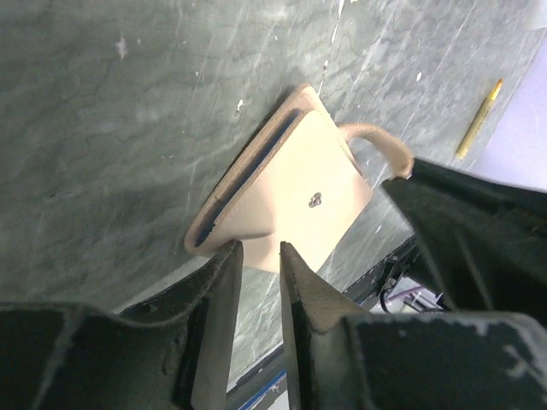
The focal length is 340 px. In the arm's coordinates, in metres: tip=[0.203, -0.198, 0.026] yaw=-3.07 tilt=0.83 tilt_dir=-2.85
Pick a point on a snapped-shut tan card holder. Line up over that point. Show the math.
Snapped-shut tan card holder: at (295, 188)
Going straight down, the gripper lands at: (255, 234)
Gap right in the image: about 0.023 m
Gap up in the image: about 0.015 m
Image right, in the arm's axes = (cos(yaw), sin(yaw)) = (cos(-3.07), sin(-3.07)) = (-0.997, -0.072)
Image up, in the arm's axes = (-sin(yaw), cos(yaw)) = (0.072, -0.997)
Move = gap right * image right + gap up * image up = 0.023 * (-0.997, -0.072) + 0.015 * (0.072, -0.997) = (-0.022, -0.017) m
Goal = tip + move = (0.203, -0.198) + (-0.022, -0.017) = (0.181, -0.215) m
Distance to move = sqrt((-0.022)^2 + (-0.017)^2) = 0.028 m
Lined up already (within 0.02 m)? 0.028 >= 0.02, so no
